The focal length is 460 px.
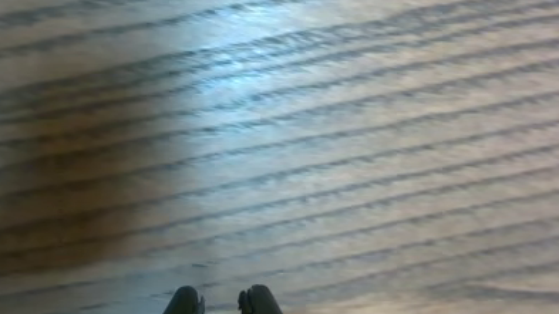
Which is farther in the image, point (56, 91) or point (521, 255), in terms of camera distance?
point (521, 255)

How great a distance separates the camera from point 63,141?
10.6 centimetres

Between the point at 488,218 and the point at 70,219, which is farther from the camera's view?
the point at 488,218

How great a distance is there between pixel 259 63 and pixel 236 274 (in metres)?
0.056

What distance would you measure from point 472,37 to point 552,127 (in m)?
0.038

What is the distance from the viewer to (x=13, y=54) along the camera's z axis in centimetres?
10.1

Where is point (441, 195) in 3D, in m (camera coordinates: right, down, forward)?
(0.045, 0.011, 0.139)

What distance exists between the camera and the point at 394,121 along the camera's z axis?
13.2 centimetres

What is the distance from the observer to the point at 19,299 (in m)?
0.107

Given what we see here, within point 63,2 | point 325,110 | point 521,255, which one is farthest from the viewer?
point 521,255

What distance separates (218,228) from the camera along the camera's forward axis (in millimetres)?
120

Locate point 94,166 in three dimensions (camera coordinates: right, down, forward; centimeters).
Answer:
(-4.6, 0.2, 10.9)

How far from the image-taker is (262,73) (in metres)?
0.119

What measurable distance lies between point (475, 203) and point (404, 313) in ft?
0.124

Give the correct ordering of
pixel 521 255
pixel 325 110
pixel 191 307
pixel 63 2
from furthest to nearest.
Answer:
1. pixel 521 255
2. pixel 325 110
3. pixel 63 2
4. pixel 191 307

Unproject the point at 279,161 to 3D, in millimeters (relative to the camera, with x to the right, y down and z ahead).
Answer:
(-1, 1, 123)

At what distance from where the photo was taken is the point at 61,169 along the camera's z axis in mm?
107

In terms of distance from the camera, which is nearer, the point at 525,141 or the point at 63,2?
the point at 63,2

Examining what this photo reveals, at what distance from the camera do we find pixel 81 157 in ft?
0.354

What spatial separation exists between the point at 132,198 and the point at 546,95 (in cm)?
12.2

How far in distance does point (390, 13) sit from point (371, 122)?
0.097ft

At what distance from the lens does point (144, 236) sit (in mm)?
115

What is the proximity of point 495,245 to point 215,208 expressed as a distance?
0.085m
